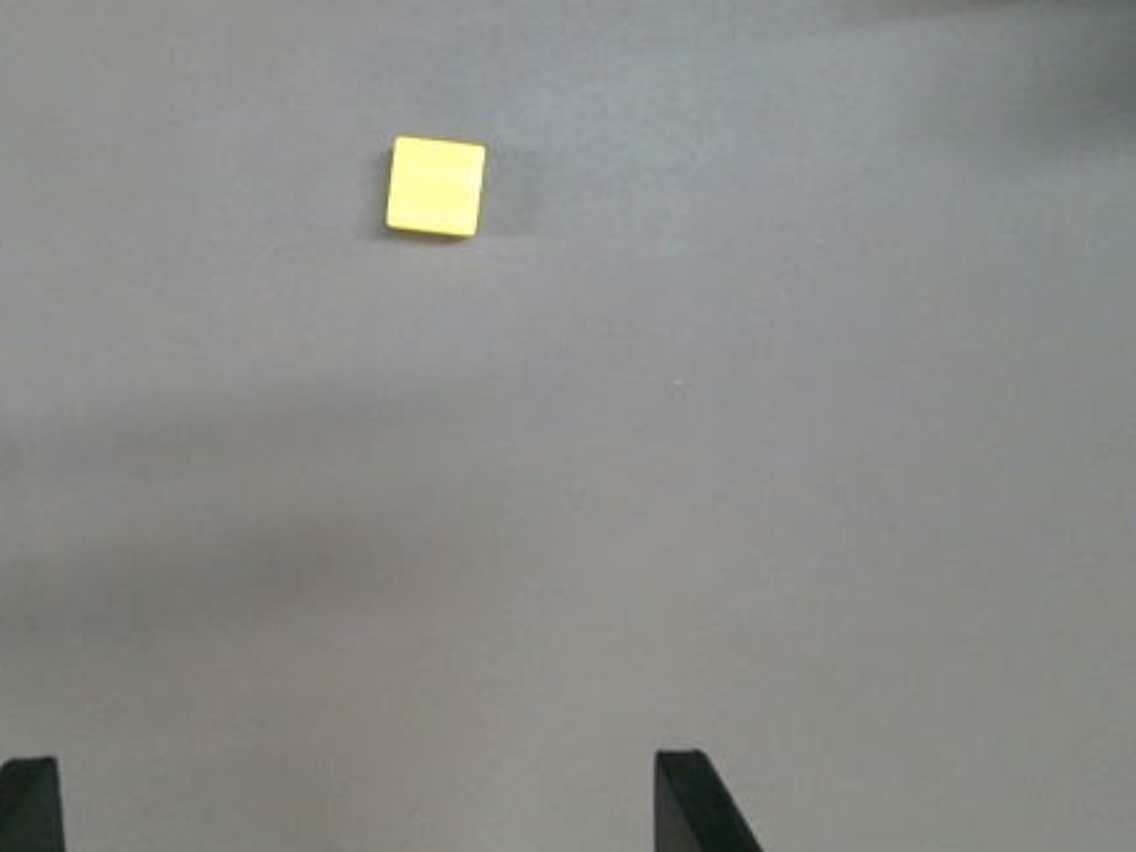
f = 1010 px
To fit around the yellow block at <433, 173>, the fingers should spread 4.8 cm.
